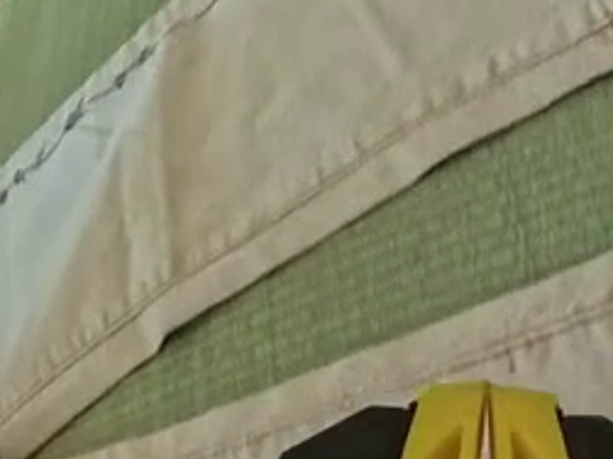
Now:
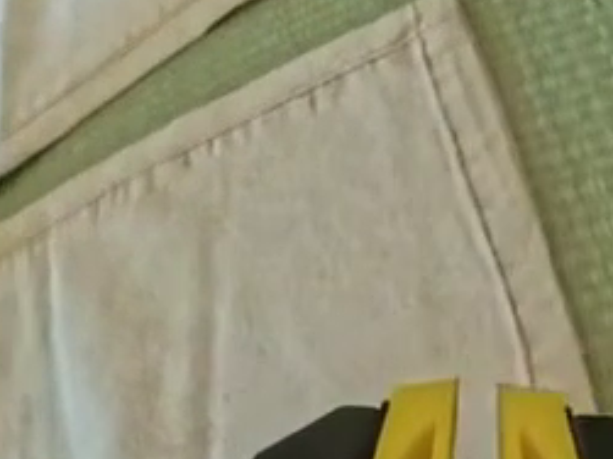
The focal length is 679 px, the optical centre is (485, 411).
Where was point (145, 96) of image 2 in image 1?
[342, 285]
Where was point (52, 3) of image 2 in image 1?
[217, 131]
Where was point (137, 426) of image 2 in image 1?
out of view
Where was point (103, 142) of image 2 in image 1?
[292, 335]
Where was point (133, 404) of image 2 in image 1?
out of view
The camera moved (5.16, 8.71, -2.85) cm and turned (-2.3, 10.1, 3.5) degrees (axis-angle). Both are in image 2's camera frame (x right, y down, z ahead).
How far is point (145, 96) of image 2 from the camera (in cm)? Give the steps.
Match in image 1: (342, 285)
Lens distortion: too large to triangulate
Depth by eye ≈ 26.1 cm
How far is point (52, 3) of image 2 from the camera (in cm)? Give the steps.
Match in image 1: (217, 131)
Lens distortion: too large to triangulate
Depth by eye ≈ 28.5 cm
